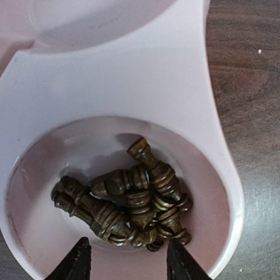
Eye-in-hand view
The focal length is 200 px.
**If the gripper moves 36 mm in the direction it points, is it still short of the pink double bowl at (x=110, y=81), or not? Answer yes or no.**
No.

